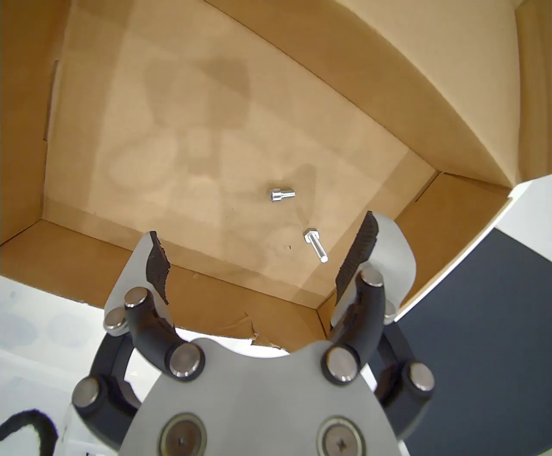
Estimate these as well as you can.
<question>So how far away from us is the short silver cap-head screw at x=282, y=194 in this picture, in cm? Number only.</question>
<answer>17.7</answer>
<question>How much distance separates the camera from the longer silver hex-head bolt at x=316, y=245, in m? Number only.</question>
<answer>0.186</answer>
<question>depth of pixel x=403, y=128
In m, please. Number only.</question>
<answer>0.145</answer>
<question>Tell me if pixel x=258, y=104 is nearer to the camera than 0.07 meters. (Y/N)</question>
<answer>N</answer>
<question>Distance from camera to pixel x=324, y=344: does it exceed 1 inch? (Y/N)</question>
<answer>Y</answer>
